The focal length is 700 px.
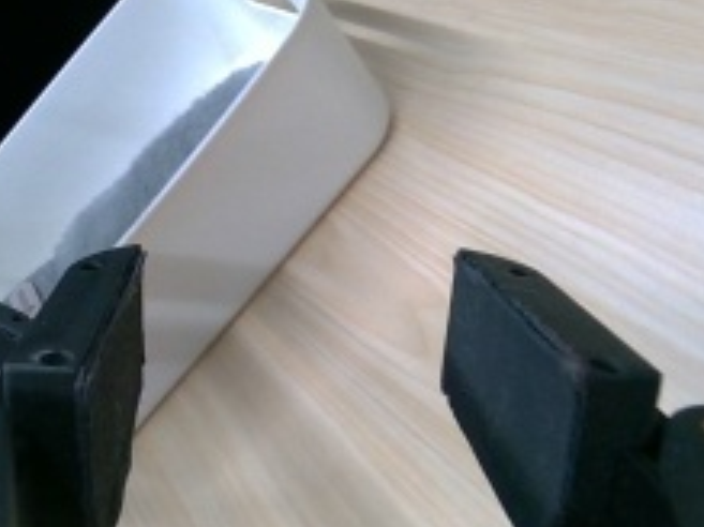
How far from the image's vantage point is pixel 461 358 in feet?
0.33

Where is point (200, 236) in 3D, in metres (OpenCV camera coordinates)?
(-0.071, -0.013, 0.323)

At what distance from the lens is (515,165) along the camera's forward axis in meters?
0.33

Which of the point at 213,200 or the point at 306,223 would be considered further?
the point at 306,223

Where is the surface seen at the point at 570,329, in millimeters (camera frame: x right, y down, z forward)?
(23, 7, 83)

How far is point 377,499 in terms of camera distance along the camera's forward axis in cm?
28.4

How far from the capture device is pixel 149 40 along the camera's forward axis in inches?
17.94

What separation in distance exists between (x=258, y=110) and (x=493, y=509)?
186 mm

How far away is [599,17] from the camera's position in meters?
0.35

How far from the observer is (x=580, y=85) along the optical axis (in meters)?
0.33

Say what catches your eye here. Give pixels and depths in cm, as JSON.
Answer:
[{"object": "white bin", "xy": [191, 165], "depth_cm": 29.7}]

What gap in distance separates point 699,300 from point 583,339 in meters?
0.20

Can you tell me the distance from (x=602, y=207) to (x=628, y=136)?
0.112 feet

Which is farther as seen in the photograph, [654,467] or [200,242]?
[200,242]

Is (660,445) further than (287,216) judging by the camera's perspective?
No

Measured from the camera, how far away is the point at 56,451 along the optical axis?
67mm

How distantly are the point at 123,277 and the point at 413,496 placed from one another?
213 millimetres

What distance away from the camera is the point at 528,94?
1.138ft
